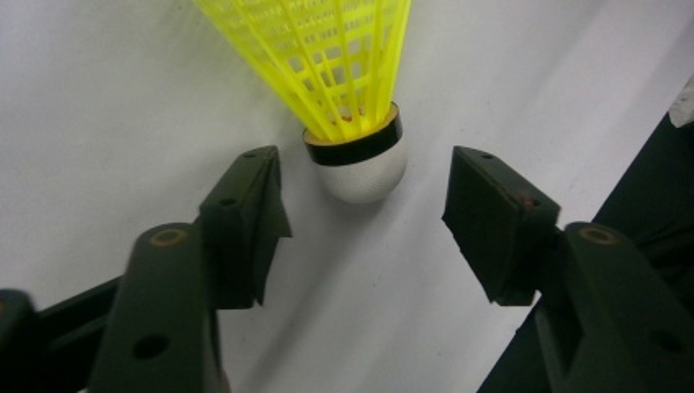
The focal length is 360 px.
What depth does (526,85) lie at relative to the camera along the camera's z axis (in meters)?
0.128

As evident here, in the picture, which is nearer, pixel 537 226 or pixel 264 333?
pixel 537 226

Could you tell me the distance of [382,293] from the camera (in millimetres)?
127

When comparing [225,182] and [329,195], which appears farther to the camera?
[329,195]

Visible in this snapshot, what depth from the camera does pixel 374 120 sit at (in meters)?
0.085

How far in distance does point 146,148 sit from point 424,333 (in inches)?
4.50

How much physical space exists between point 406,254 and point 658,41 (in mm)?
133

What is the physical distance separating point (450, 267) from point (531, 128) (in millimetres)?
60

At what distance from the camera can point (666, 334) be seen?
4.9 cm

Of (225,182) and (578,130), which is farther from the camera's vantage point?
(578,130)

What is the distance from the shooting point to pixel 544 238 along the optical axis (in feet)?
0.229

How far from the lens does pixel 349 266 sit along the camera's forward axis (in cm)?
12.2

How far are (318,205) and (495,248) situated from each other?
0.056 m

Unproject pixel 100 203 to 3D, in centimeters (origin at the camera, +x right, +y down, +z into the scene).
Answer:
(-6.8, 0.2, 9.7)

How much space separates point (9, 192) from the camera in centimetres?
9.1

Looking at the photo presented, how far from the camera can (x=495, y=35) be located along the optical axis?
0.395 feet

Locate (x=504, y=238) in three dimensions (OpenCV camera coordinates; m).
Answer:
(0.032, 0.008, 0.073)
